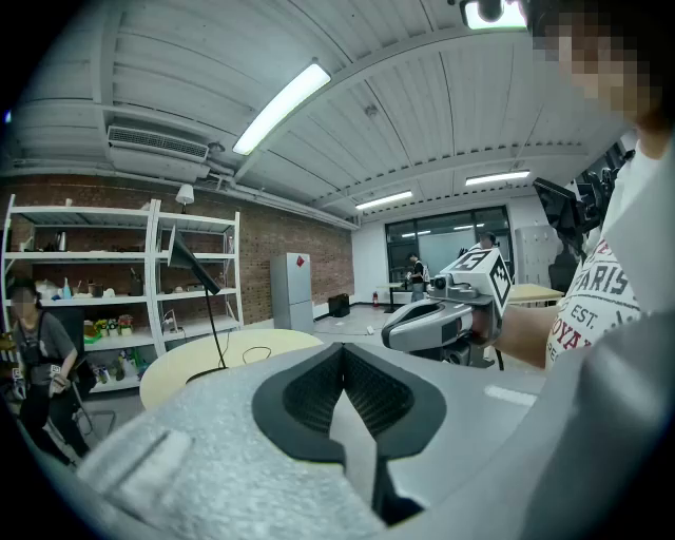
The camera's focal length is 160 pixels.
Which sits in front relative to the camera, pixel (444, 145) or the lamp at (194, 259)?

lamp at (194, 259)

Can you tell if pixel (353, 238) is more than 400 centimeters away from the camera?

yes

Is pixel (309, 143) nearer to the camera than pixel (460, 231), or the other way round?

pixel (309, 143)

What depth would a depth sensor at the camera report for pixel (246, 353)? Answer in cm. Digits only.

75

